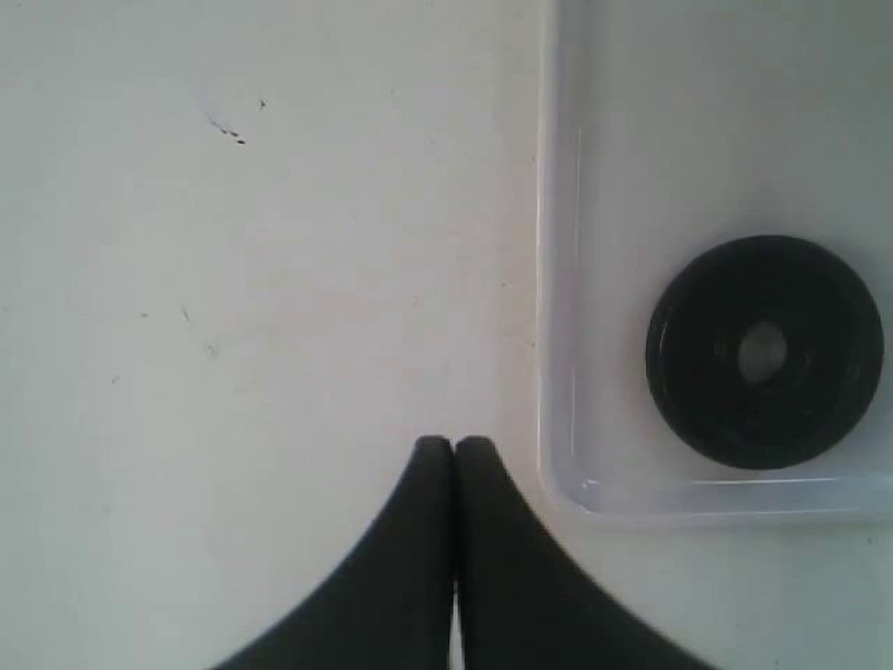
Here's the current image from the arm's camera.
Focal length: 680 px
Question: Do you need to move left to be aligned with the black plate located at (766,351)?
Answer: No

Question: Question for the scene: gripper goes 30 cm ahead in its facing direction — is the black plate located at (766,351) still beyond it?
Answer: No

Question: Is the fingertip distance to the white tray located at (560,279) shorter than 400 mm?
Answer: Yes

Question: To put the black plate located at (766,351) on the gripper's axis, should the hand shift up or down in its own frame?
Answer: Down

